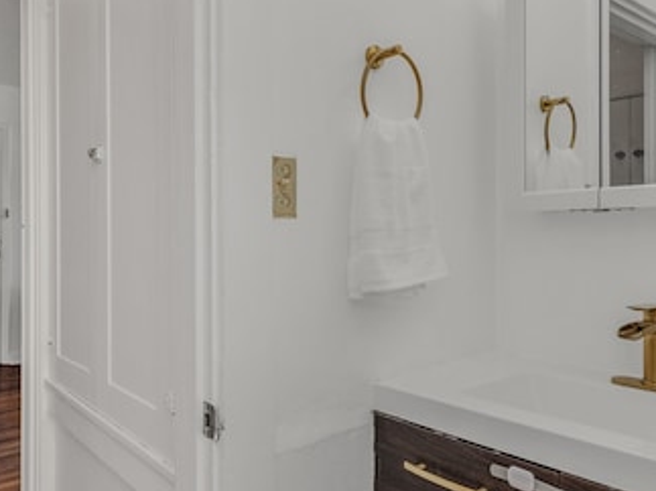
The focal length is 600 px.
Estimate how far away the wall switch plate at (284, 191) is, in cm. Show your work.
Edges: (284, 156), (284, 219)
True size ~ 11.6 cm
Size in pixels = 219 - 156 = 63 px
Distance from the camera = focal length * true size / size in pixels = 600 * 11.6 / 63 = 110.5 cm
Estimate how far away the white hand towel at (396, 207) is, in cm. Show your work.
Edges: (395, 118), (395, 291)
True size ~ 34.5 cm
Size in pixels = 291 - 118 = 173 px
Distance from the camera = focal length * true size / size in pixels = 600 * 34.5 / 173 = 119.7 cm
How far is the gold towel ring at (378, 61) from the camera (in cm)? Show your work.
Edges: (370, 45), (370, 117)
True size ~ 14.9 cm
Size in pixels = 117 - 45 = 72 px
Distance from the camera = focal length * true size / size in pixels = 600 * 14.9 / 72 = 124.2 cm
